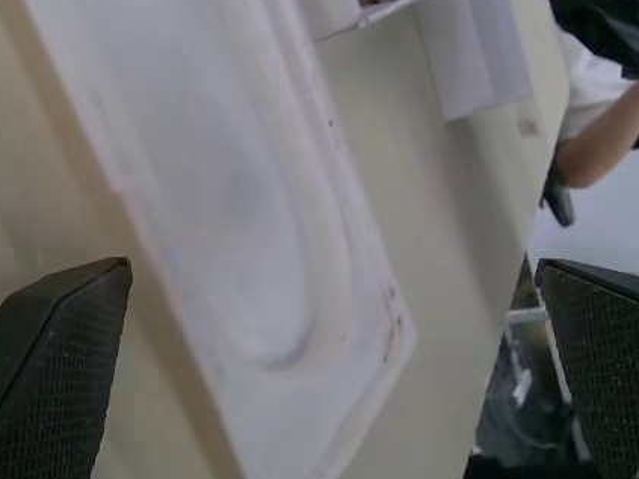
> Camera-to-pixel (384, 274) range, in m?
approx. 0.194 m
> How far does pixel (21, 390) lie from the point of view of this shot, in m?
approx. 0.060 m
> How far away does pixel (186, 452) sit from the point where this was shot, in m?
approx. 0.114 m
> Tell me how far it is between pixel (461, 259) and pixel (21, 390). Report lengths in m.
approx. 0.241 m
